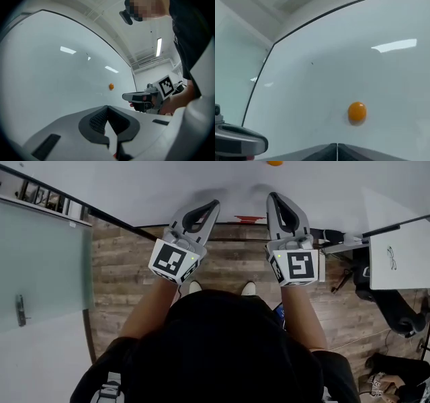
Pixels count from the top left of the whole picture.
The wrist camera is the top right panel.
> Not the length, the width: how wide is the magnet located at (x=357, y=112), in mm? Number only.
28
